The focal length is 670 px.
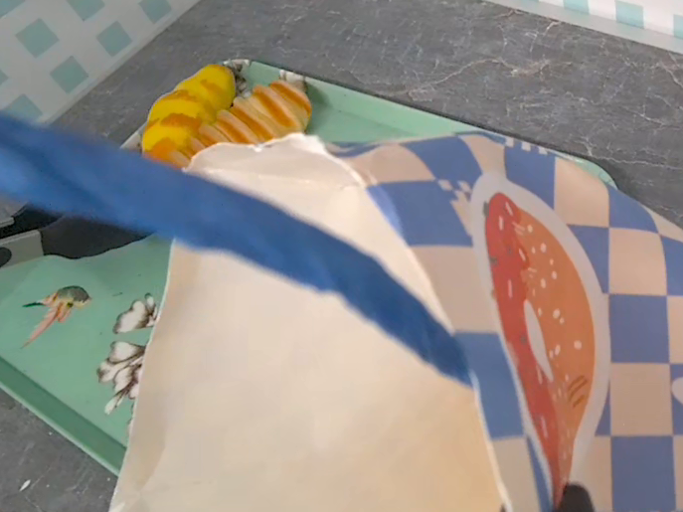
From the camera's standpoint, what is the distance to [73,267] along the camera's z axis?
0.637 meters

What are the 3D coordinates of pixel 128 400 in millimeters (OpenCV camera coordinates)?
(-132, 87, 540)

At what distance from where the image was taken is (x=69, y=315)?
23.93 inches

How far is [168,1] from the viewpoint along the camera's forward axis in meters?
0.891

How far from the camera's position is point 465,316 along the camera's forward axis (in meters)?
0.093

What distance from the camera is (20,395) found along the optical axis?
0.564 meters

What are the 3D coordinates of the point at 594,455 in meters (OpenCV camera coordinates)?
(0.039, 0.030, 0.103)

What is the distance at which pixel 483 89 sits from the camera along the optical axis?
0.568 m

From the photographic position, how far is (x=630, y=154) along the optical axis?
0.470m

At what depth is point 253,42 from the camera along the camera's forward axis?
73.2cm

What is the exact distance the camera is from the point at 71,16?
2.734 feet

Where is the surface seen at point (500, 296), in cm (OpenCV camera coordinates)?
(2.4, 0.6, 9.9)
